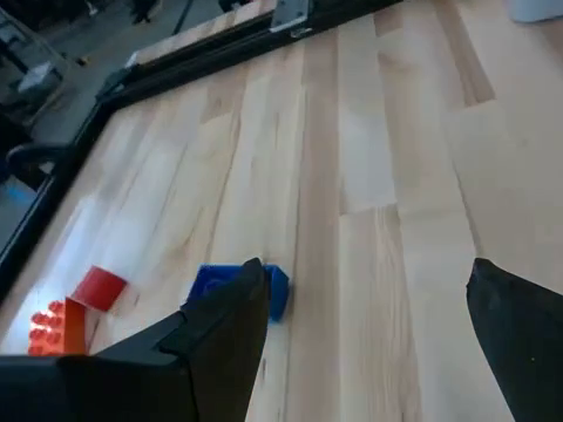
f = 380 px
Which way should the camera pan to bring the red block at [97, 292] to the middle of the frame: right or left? left
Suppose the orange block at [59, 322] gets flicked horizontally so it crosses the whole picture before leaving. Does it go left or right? right
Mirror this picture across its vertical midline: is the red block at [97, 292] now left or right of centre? right
